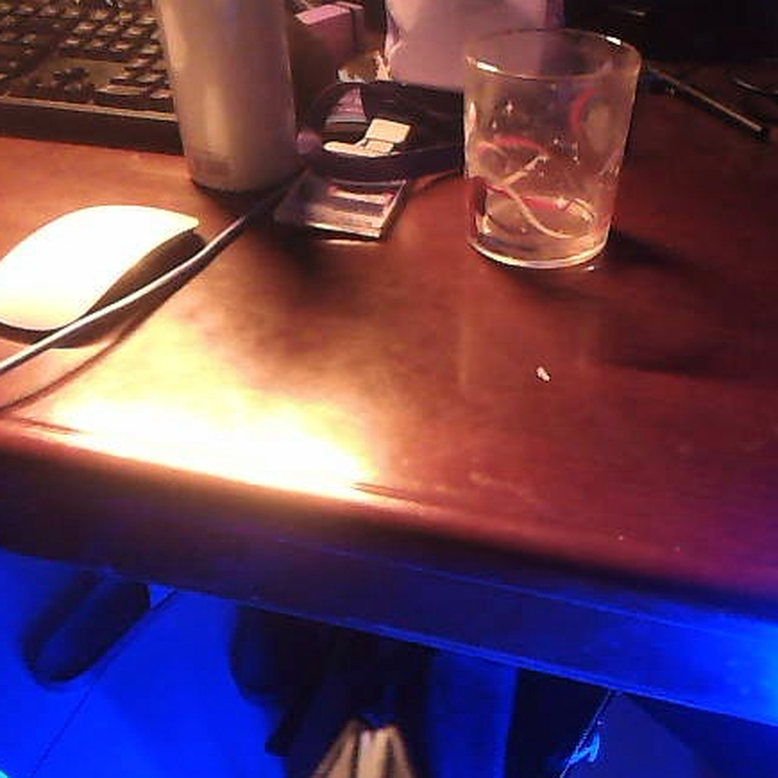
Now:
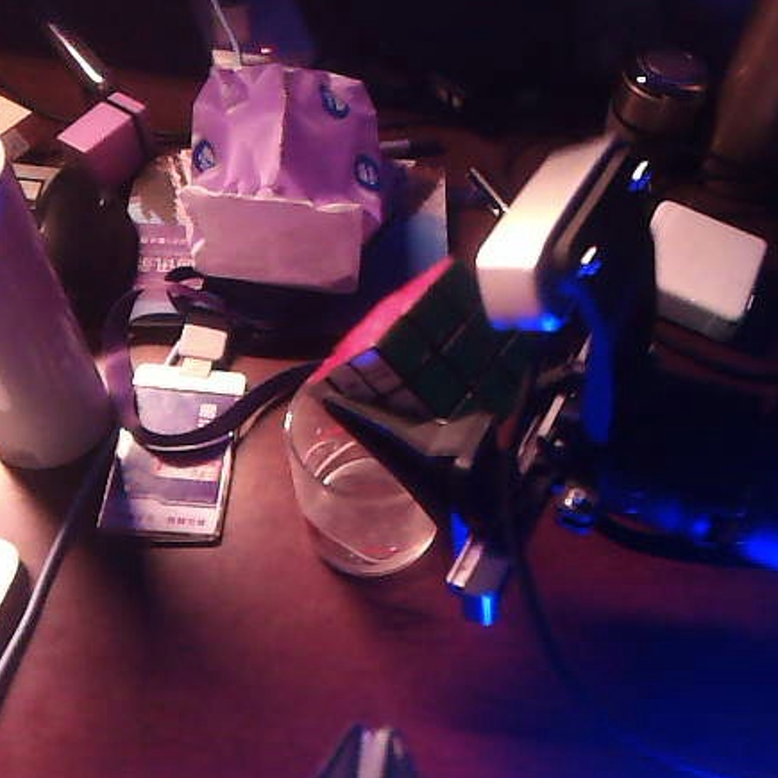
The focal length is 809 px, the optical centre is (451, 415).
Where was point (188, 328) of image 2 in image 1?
[376, 122]
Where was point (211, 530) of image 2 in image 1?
[377, 230]
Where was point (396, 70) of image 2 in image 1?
[580, 21]
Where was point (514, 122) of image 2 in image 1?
[690, 52]
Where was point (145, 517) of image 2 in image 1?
[317, 215]
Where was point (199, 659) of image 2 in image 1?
[351, 300]
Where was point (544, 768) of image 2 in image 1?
[722, 403]
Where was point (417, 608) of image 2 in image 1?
[578, 292]
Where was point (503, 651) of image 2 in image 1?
[673, 325]
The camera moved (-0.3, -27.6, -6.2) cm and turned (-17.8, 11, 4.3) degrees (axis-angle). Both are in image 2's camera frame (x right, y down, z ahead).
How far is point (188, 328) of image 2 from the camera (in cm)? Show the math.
In image 1: (376, 122)
Lens distortion: small
Corrected for the turn = (376, 122) rotated by (17.8, -11, -4.3) degrees = (144, -219)
Disparity in y = -219 - 328 = -547 px
Pixels from centre = -219 - 415 = -634 px
Depth = (focal length * move down - pixels from centre * move ahead) / disparity = (809 * (-27.6) - (-634) * (-6.2)) / (-547) = (-22328.4 - 3930.8) / (-547) = -26259.2 / (-547) = 48.0 cm
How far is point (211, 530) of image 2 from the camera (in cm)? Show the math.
In image 1: (377, 230)
Lens distortion: small
Corrected for the turn = (377, 230) rotated by (17.8, -11, -4.3) degrees = (166, -67)
Disparity in y = -67 - 530 = -597 px
Pixels from centre = -67 - 415 = -482 px
Depth = (focal length * move down - pixels from centre * move ahead) / disparity = (809 * (-27.6) - (-482) * (-6.2)) / (-597) = (-22328.4 - 2988.4) / (-597) = -25316.8 / (-597) = 42.4 cm
